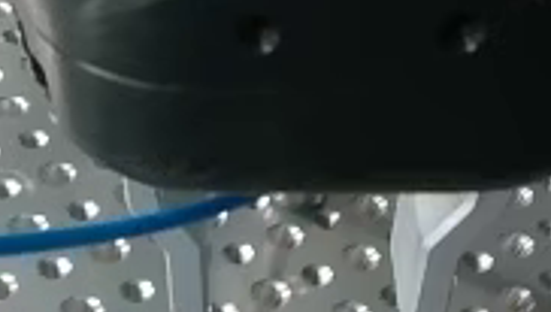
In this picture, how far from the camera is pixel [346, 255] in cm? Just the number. 22.9
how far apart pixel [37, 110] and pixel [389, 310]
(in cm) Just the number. 10.7
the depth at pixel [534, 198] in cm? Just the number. 26.0
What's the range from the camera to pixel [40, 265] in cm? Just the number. 20.9
